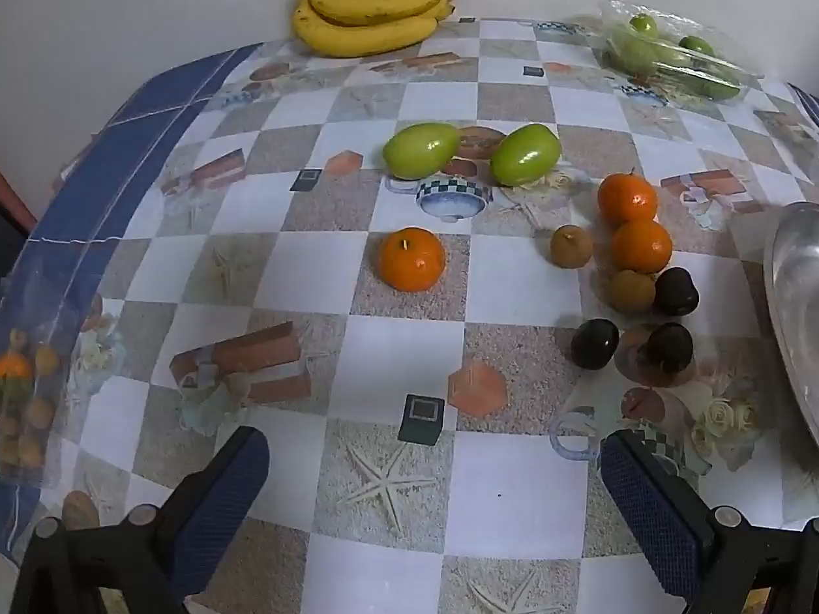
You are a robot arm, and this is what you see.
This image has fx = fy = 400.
Q1. Suppose the orange at 411,257 gets packed so it sits right over the dark round fruit at 596,340. In the photo, does the orange at 411,257 move left or right?
A1. right

Q2. Suppose a hand passes sideways just in front of the lens, blocking the orange at 411,257 later than the dark round fruit at 596,340. From which side, left or right, did it enter?
A2. right

